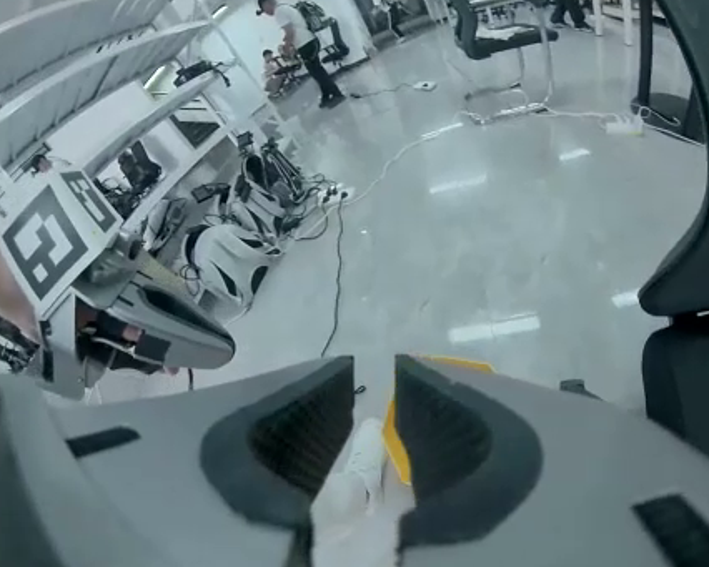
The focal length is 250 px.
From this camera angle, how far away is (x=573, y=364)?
20.29 inches

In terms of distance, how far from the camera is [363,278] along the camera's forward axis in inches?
39.57

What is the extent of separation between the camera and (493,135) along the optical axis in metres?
1.067

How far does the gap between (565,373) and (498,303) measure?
0.886ft

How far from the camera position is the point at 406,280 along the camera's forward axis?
902mm

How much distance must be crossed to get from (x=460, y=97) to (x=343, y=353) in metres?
1.879

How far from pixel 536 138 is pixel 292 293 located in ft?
4.616

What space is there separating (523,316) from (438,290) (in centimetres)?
28.1

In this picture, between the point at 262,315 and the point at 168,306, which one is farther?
the point at 262,315

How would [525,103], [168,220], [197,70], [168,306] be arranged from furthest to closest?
[168,220] → [197,70] → [525,103] → [168,306]

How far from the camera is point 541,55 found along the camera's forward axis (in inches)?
50.73

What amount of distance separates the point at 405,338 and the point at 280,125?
91.84 inches

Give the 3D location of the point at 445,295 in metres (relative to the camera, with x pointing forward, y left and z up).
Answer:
(0.801, -0.296, -0.044)

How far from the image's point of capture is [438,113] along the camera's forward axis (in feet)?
4.686

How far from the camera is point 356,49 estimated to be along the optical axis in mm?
3613

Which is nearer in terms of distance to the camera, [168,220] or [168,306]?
[168,306]

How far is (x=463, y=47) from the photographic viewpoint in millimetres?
873

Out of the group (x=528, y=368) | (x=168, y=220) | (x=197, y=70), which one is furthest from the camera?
(x=168, y=220)

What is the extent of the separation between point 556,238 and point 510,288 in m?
0.249

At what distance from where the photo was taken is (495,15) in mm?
2426

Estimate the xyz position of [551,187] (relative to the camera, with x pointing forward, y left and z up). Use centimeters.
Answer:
(76.9, -77.5, 35.1)

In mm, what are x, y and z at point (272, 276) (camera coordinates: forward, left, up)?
(1304, 432, 28)

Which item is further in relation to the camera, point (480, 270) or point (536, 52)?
point (536, 52)
